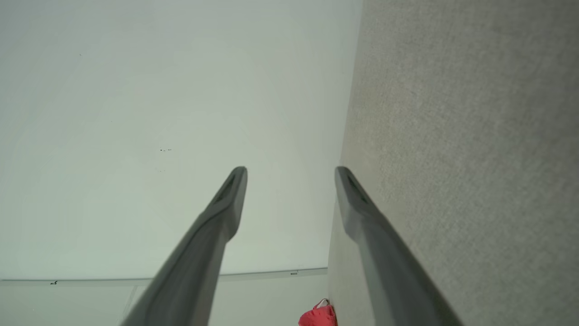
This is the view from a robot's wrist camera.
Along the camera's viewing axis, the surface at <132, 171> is 0.663 meters out.
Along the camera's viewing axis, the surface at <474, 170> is 0.125 meters out.
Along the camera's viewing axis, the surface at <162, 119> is 0.606 meters out.
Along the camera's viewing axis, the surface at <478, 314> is 0.127 meters out.
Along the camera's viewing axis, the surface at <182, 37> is 0.521 meters out.
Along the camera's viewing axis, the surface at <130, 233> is 0.789 meters out.
